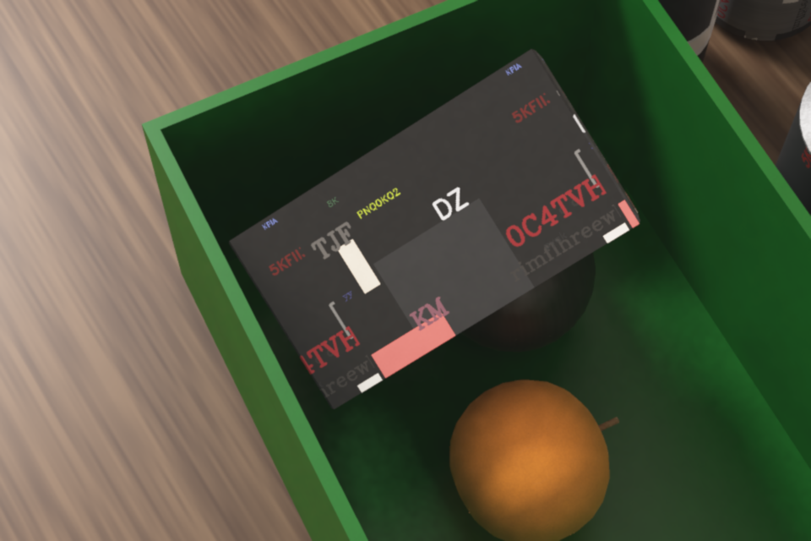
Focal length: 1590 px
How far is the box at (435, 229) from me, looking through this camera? 55.8 cm
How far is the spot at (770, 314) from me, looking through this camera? 62.4 cm
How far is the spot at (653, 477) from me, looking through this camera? 64.8 cm
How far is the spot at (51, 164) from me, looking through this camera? 72.0 cm
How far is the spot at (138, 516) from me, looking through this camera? 64.3 cm
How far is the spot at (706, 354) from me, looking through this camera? 67.3 cm
